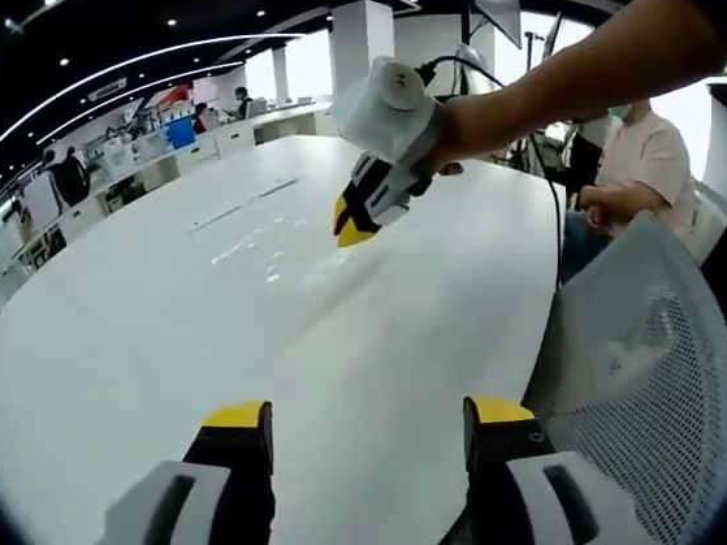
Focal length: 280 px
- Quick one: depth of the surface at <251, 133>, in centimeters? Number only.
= 223.1
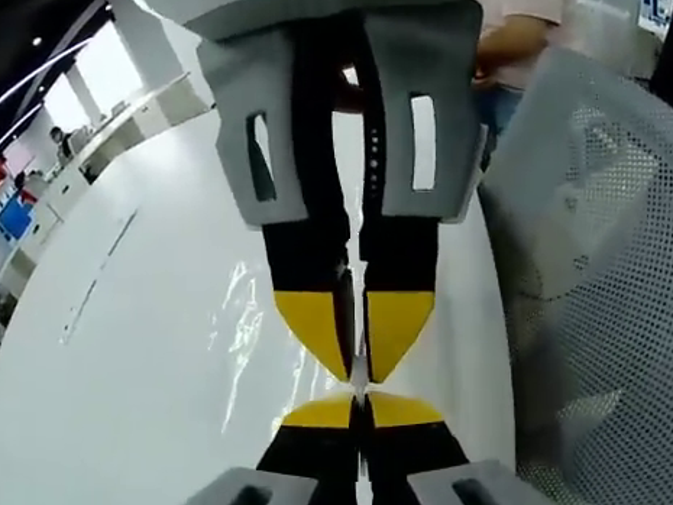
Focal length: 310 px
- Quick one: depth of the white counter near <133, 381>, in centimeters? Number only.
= 25.6
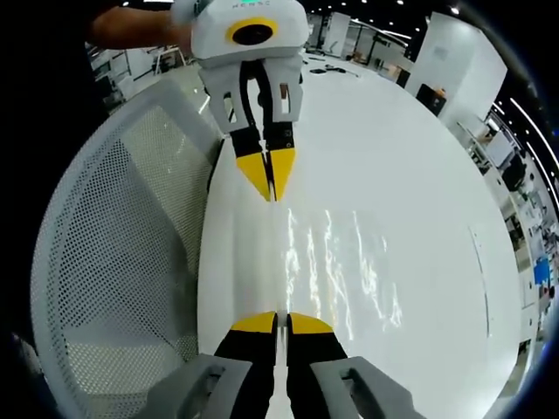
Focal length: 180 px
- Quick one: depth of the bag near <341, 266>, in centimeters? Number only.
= 21.5
